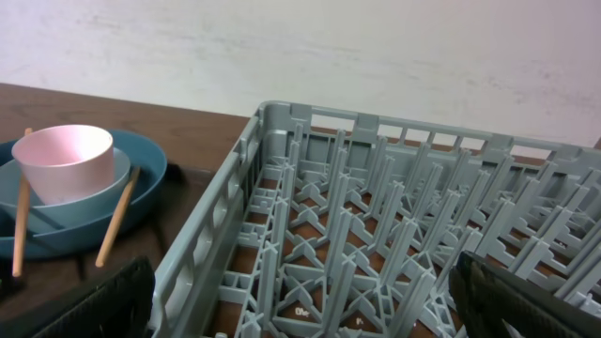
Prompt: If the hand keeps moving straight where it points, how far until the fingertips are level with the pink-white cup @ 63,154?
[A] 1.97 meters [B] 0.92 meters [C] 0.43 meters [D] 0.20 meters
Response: D

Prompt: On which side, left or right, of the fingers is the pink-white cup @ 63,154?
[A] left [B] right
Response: A

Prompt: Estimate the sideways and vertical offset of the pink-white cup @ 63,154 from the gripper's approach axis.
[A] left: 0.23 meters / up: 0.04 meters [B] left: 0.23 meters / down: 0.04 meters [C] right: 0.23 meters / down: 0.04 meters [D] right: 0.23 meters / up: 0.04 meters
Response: B

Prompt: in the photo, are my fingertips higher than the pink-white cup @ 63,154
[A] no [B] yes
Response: A

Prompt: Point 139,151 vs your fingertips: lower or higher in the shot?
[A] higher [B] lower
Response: A

